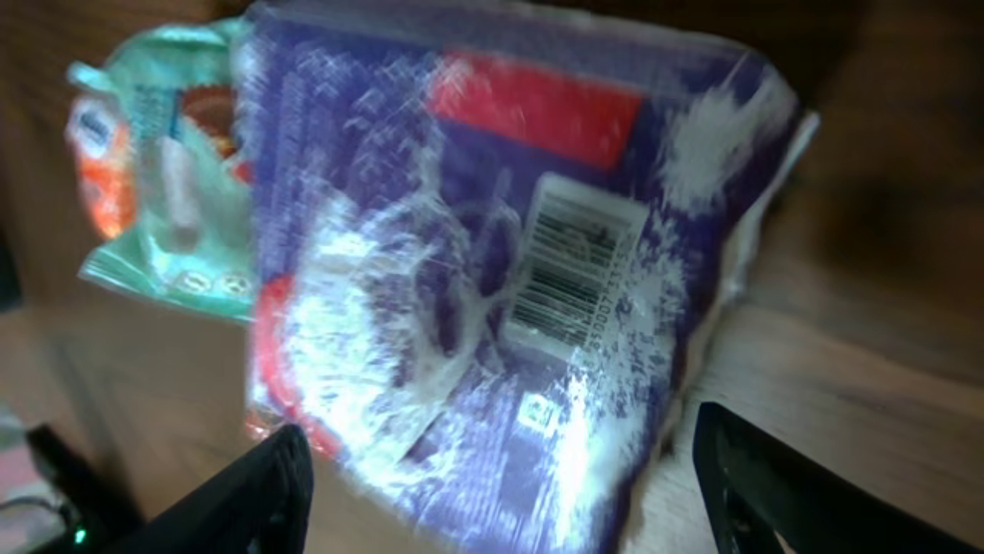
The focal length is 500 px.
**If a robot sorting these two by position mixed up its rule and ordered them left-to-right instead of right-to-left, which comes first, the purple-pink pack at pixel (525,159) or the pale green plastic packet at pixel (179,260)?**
the pale green plastic packet

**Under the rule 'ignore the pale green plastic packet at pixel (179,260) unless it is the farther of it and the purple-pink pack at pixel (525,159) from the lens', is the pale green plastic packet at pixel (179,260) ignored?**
no

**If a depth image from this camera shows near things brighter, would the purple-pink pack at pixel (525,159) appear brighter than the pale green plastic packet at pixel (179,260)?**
yes

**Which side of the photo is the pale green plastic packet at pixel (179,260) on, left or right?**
left

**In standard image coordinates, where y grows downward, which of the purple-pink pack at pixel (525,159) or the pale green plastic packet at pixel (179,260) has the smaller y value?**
the purple-pink pack

